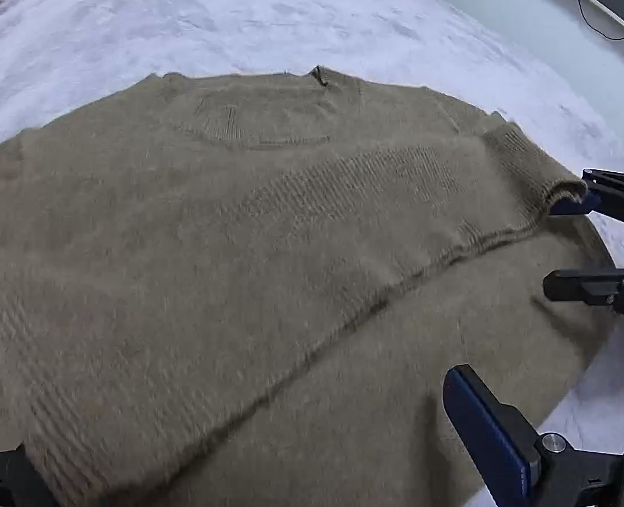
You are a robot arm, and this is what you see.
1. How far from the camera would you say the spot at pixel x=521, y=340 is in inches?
6.2 inches.
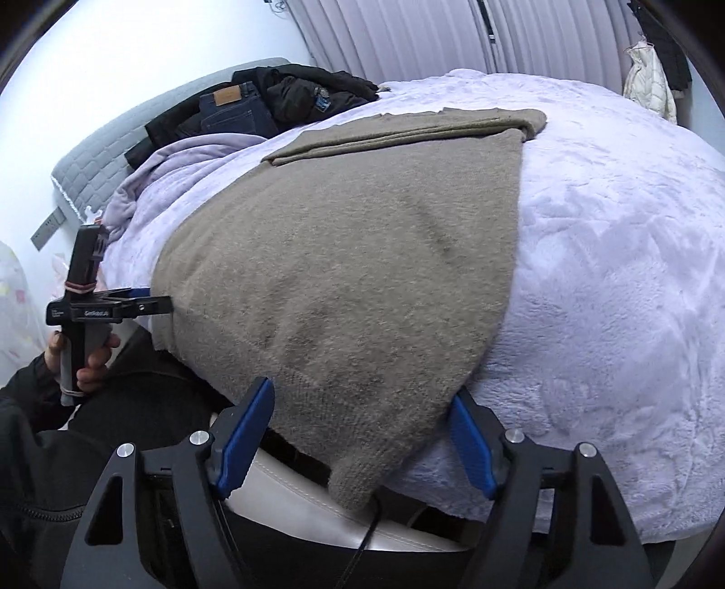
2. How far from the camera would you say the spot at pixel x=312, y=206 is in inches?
8.0 inches.
